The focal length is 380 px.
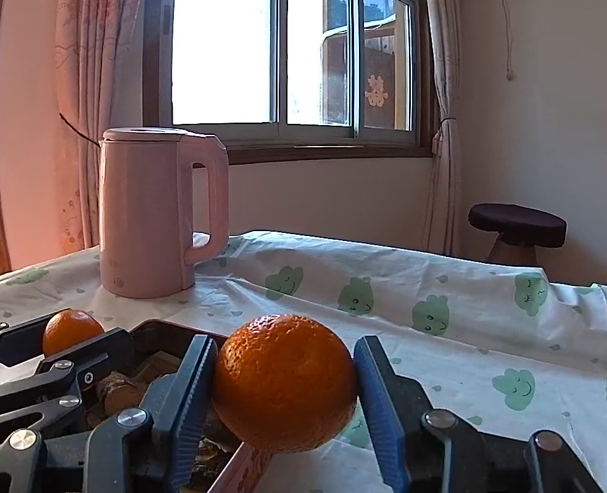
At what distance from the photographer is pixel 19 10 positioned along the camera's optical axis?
690 mm

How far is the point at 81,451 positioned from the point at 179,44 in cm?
141.1

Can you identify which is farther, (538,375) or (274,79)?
(274,79)

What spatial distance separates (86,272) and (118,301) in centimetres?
9.9

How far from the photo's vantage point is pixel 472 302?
0.392m

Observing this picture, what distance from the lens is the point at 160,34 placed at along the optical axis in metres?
1.038

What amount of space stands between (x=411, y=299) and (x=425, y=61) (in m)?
2.206

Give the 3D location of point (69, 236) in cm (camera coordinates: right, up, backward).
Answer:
(-66.4, 2.9, -93.0)

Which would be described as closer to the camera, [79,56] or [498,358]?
[498,358]

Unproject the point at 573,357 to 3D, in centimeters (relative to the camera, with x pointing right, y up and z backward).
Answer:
(28.9, -11.7, -31.5)

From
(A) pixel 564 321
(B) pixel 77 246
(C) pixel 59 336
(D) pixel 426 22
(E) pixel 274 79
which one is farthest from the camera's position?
(D) pixel 426 22

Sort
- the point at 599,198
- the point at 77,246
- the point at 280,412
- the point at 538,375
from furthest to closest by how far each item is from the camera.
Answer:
1. the point at 599,198
2. the point at 77,246
3. the point at 538,375
4. the point at 280,412

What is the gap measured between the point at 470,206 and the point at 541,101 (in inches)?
35.17

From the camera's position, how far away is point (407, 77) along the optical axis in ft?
7.028

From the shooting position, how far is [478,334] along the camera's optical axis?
371 mm

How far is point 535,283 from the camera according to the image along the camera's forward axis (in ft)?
1.259

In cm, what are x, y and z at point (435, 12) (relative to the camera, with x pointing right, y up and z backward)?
(83.1, 142.8, -190.0)

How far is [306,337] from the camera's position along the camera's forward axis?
0.109 meters

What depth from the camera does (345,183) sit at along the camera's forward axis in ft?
5.912

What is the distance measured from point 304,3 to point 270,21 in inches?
10.19

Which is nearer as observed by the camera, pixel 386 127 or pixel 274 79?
pixel 274 79

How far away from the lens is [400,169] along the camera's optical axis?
209.8 centimetres

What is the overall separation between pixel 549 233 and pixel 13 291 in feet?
6.988
